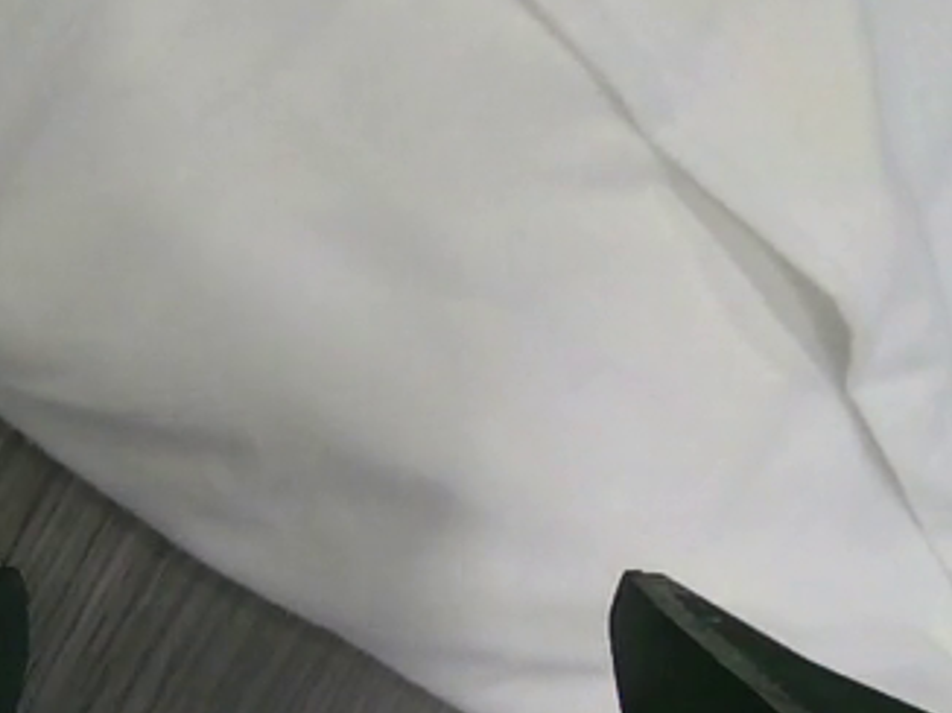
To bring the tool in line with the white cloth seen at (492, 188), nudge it right.
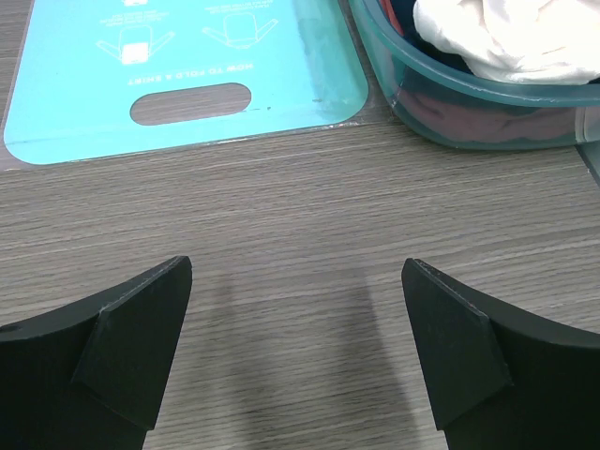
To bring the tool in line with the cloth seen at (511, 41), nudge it right.
